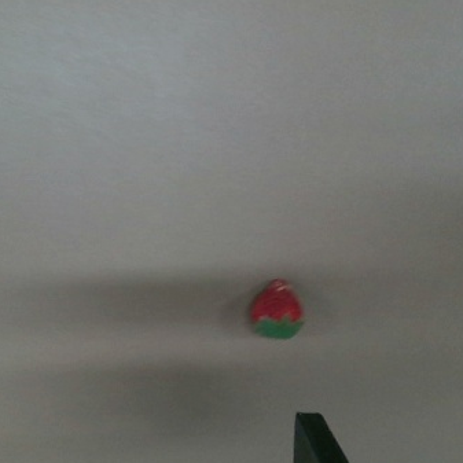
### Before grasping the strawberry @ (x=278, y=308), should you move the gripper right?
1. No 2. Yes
2.

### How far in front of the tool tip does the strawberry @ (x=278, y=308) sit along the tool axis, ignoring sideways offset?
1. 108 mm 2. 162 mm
2.

